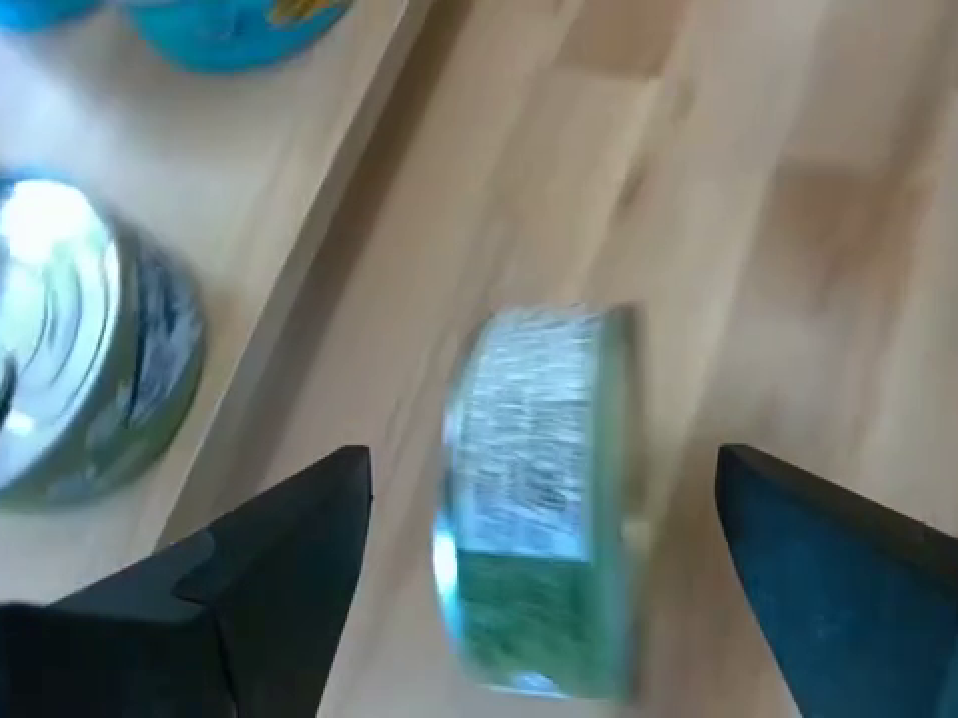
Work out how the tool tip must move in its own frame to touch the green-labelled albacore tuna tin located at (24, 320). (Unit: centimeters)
12.0 centimeters to the left, 1.4 centimeters up, 4.8 centimeters forward
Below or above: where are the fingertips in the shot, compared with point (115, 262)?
below
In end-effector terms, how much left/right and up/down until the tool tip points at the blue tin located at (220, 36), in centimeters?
8.9 centimeters to the left, 8.1 centimeters up
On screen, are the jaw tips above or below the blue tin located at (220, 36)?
below
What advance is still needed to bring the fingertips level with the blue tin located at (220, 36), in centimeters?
around 10.8 centimeters
